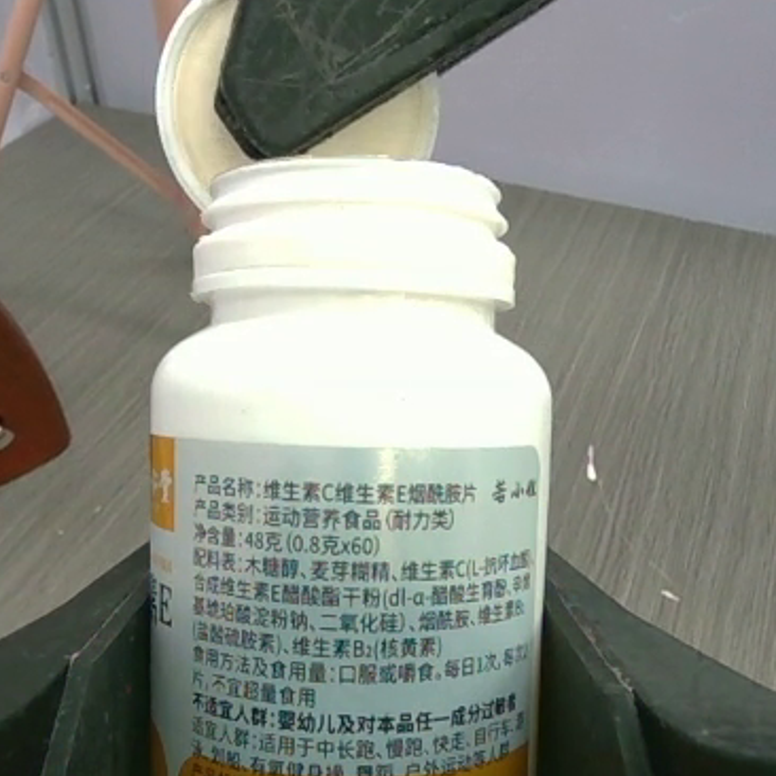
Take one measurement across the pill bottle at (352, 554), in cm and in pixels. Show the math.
Physical size ≈ 4.5 cm
Endpoints: (151, 554), (543, 554)
Size in pixels = 543 - 151 = 392 px
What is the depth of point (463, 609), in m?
0.096
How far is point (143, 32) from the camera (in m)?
0.814
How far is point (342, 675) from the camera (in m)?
0.093
